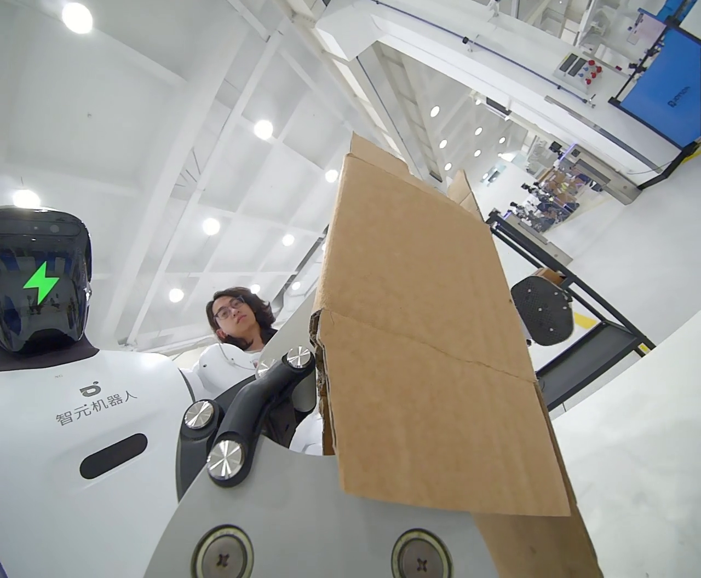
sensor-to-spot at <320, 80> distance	11.0 feet
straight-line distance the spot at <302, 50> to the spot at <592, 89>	10.9 feet
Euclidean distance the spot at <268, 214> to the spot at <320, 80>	6.9 feet
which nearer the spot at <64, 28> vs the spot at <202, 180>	The spot at <64, 28>
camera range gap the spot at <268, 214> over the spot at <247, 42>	6.3 feet
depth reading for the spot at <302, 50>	9.6 feet
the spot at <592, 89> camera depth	8.3 feet
